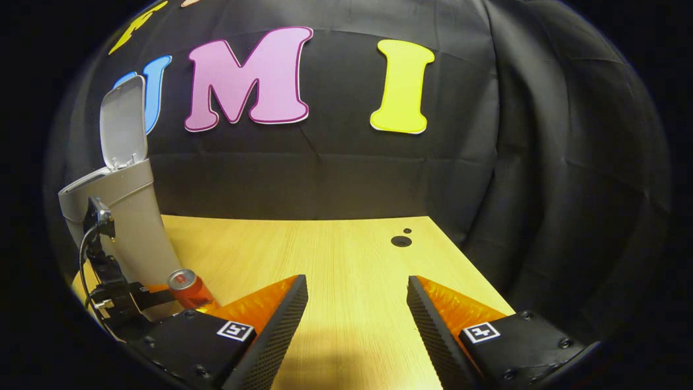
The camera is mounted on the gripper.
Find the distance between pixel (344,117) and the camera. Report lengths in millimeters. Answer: Estimated at 471 millimeters.
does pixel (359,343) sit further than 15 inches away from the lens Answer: no
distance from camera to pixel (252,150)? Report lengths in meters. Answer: About 0.481 meters from the camera.
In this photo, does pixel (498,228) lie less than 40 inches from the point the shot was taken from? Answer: yes
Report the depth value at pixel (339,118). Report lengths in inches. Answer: The camera is 18.6 inches from pixel (339,118).
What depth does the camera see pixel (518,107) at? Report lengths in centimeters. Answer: It's about 44.0 centimeters away.
